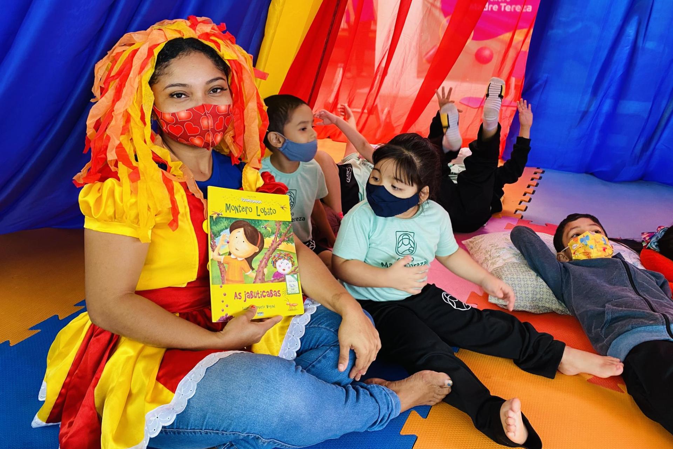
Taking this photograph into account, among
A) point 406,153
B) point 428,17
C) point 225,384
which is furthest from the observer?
point 428,17

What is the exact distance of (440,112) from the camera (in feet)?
8.93

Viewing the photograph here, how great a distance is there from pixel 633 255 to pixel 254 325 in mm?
1795

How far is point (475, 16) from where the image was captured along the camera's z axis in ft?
9.07

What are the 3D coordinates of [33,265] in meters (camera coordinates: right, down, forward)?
(-1.18, 0.16, 1.99)

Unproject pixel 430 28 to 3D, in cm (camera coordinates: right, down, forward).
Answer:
(60, -124, 323)

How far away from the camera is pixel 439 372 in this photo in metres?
1.40

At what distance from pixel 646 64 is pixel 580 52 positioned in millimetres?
389

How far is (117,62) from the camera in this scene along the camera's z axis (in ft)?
3.67

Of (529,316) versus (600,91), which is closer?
(529,316)

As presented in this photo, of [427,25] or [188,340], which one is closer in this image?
[188,340]

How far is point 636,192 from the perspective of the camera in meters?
3.25

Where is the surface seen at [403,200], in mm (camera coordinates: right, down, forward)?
(200, -70, 1509)

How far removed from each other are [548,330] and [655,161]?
7.07ft

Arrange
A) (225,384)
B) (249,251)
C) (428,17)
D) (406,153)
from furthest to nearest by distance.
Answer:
(428,17)
(406,153)
(249,251)
(225,384)

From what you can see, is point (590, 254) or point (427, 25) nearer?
point (590, 254)

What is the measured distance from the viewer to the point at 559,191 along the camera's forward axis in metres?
3.21

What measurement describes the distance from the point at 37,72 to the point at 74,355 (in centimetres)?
73

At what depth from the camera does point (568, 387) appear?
156 centimetres

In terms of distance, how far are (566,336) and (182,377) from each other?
1.38 metres

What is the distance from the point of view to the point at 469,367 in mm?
1600

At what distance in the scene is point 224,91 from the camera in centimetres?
122

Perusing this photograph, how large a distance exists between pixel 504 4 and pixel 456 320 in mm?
2493
